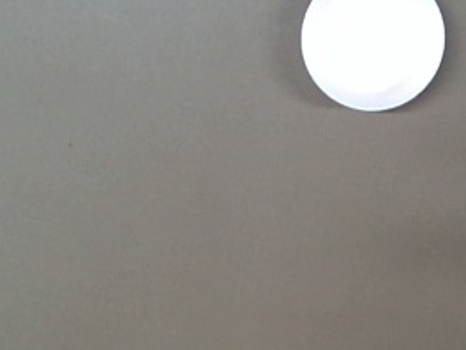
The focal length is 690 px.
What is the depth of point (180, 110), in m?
0.641
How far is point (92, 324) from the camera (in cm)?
69.2
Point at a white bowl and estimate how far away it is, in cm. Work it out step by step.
Pixel: (373, 38)
Edges: (302, 38), (443, 38)
Span in pixels = 443 - 302 = 141 px
Physical span ≈ 12.3 cm
Depth = focal length * physical span / span in pixels = 690 * 12.3 / 141 = 60.2 cm
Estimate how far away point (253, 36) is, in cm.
62.4
